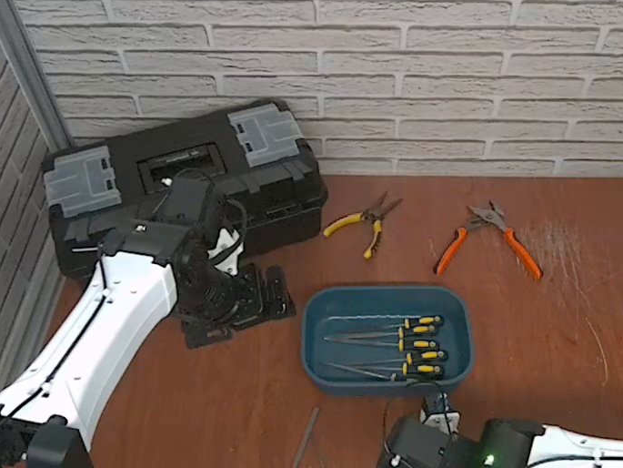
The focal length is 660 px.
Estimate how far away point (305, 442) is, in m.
0.907
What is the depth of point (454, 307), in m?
0.978
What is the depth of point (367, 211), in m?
1.169
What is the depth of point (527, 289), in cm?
108.0
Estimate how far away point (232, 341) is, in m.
0.847
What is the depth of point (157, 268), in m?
0.574
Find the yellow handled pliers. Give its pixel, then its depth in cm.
(376, 211), 117.3 cm
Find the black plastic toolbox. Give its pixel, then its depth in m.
(97, 191), 0.961 m
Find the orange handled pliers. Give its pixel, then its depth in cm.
(479, 218), 116.3 cm
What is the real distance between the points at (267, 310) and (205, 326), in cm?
7.9
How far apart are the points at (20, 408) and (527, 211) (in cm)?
92.4
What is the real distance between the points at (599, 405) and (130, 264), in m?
0.696
